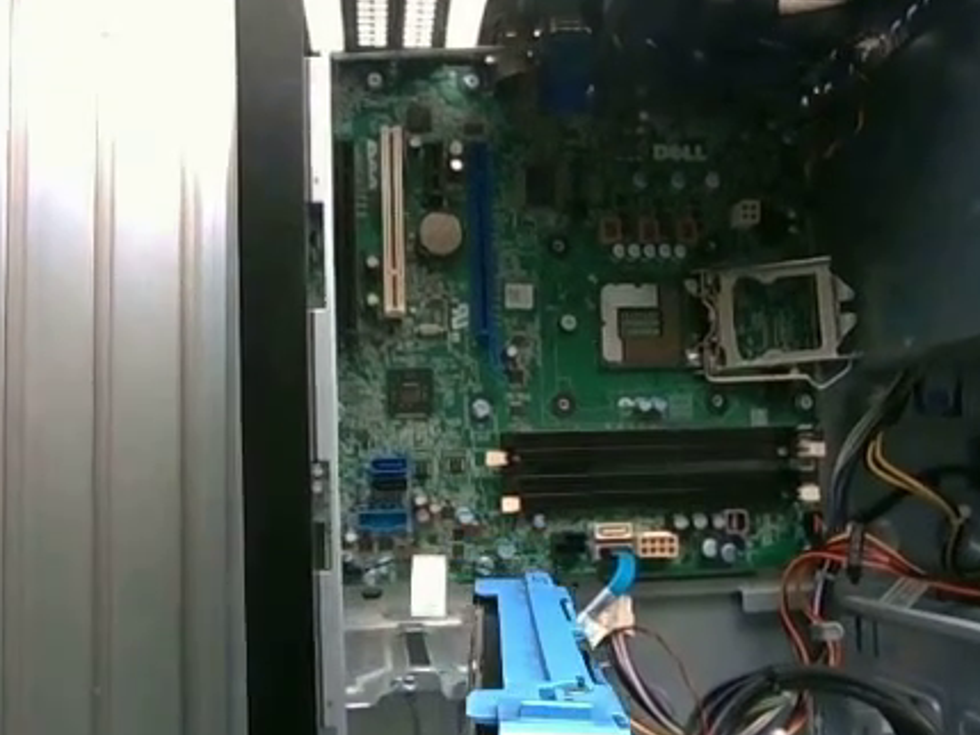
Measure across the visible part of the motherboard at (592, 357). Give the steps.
True span ≈ 22.0 cm
Edges: (586, 106), (598, 569)
Span in pixels = √((598 − 586)² + (569 − 106)²) = 463 px
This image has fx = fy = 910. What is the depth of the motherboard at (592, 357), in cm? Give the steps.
Distance = focal length × true span / span in pixels = 910 × 22.0 / 463 = 43.2 cm
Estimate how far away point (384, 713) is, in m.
0.421
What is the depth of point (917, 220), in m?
0.366
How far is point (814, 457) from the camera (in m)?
0.421
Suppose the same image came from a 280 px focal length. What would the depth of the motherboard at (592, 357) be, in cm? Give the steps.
Distance = focal length × true span / span in pixels = 280 × 22.0 / 463 = 13.3 cm
